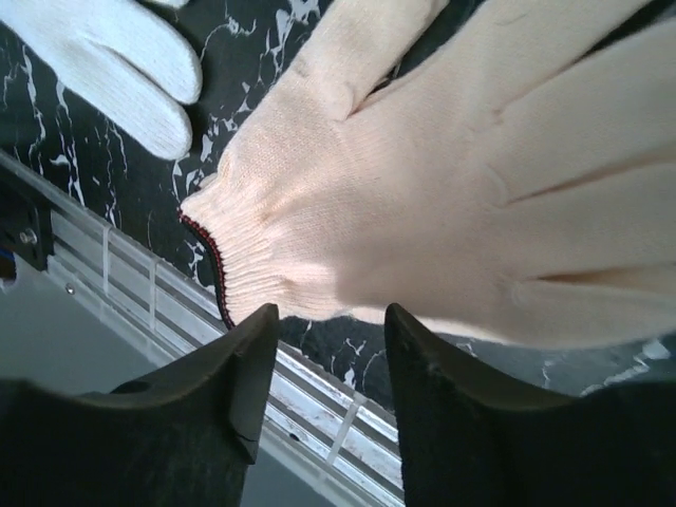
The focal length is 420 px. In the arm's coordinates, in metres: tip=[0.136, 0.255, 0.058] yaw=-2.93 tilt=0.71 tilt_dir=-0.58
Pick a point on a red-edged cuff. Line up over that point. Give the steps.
Red-edged cuff: pixel (235, 254)
Going straight down, the gripper lands at: (364, 286)
Error right in the image: about -0.071 m
Error up in the image: about 0.000 m
Image right, in the arm's axes = (cos(yaw), sin(yaw)) = (cos(-2.93), sin(-2.93)) = (-0.978, -0.210)
Image up, in the arm's axes = (-sin(yaw), cos(yaw)) = (0.210, -0.978)
Move = error right * image right + error up * image up = -0.071 * (-0.978, -0.210) + 0.000 * (0.210, -0.978) = (0.069, 0.015) m
Target = tip + move = (0.136, 0.255) + (0.069, 0.015) = (0.205, 0.270) m
Length of the move = sqrt(0.069^2 + 0.015^2) = 0.071 m
Already lined up (within 0.02 m)? 0.071 >= 0.02, so no
